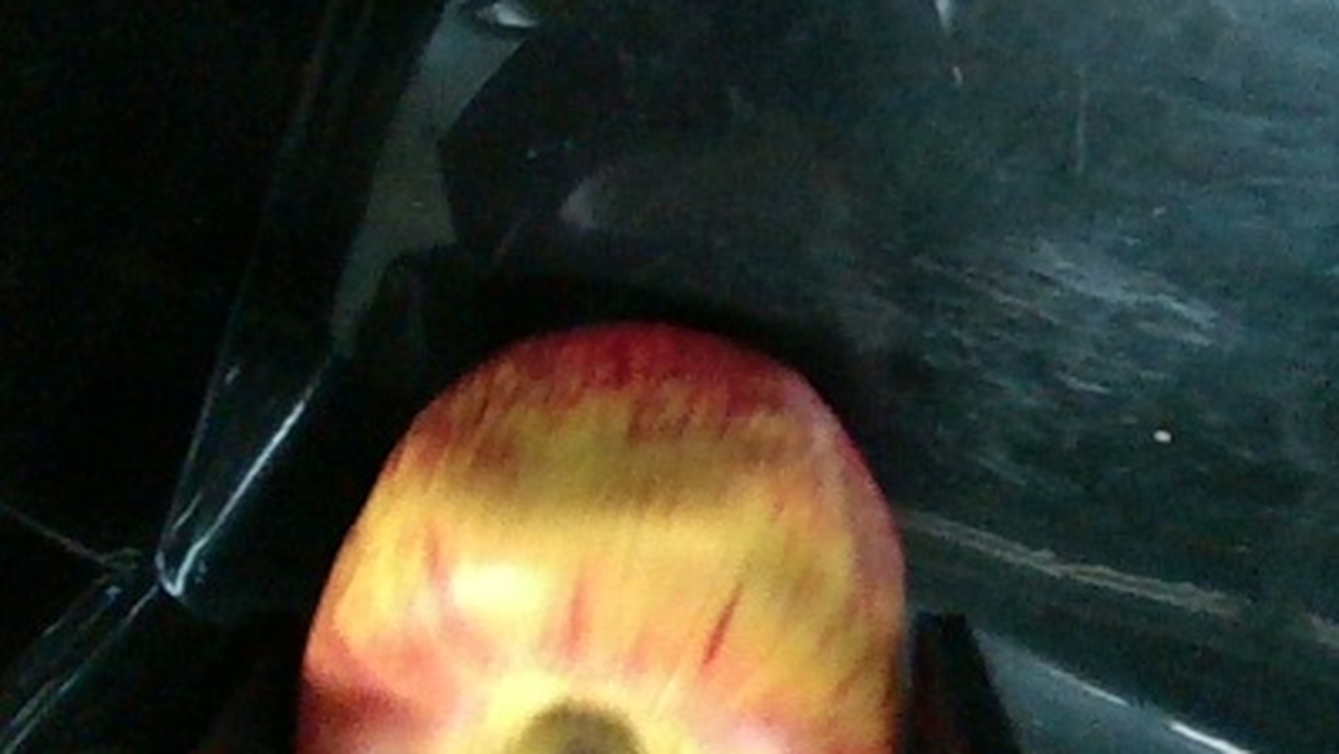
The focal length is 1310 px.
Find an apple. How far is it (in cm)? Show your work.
Position in the image: (597, 725)
Edges: (304, 666), (899, 666)
Size in the image = 899 - 304 = 595 px
Actual size: about 6.2 cm
Distance from the camera = focal length * actual size / size in the image = 1310 * 6.2 / 595 = 13.7 cm
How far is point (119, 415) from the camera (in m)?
0.167
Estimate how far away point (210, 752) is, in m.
0.122
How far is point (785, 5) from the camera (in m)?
0.165
